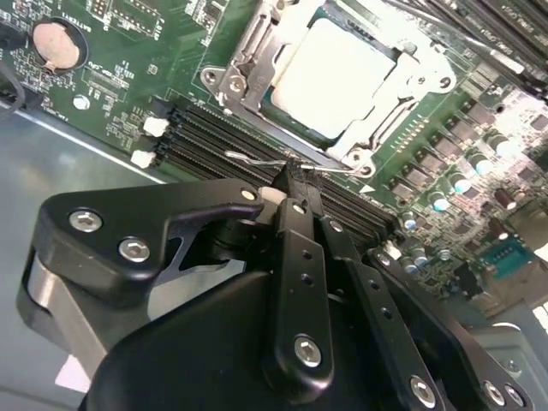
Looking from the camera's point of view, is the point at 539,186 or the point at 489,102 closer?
the point at 489,102

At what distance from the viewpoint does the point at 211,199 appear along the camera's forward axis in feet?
0.32

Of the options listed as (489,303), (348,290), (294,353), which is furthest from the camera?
(489,303)

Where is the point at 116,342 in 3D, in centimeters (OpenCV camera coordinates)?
(-2.9, 2.6, 6.2)

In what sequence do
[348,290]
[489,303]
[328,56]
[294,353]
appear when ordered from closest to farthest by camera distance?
[294,353] → [348,290] → [328,56] → [489,303]

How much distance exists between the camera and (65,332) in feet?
0.23

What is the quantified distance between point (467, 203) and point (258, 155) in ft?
0.40

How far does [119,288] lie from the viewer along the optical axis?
0.216 feet

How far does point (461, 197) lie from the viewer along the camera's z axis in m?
0.19

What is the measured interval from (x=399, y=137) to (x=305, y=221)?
0.09 meters

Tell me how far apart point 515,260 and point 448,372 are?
15.5 cm

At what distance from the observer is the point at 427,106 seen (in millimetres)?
163

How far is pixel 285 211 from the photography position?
4.49 inches

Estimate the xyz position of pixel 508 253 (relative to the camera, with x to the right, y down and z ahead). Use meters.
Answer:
(0.143, 0.030, 0.204)

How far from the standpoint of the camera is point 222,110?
170 millimetres

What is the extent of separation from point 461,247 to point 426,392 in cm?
17.3

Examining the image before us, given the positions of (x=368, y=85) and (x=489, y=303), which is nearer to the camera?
(x=368, y=85)

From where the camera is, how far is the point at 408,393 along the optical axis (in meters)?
0.06

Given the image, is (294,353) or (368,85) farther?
(368,85)

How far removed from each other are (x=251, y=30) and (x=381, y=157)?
9.0cm

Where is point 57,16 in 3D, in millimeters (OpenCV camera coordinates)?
(-96, -84, 150)

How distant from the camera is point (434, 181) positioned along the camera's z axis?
0.610 ft

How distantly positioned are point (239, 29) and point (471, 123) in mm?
119
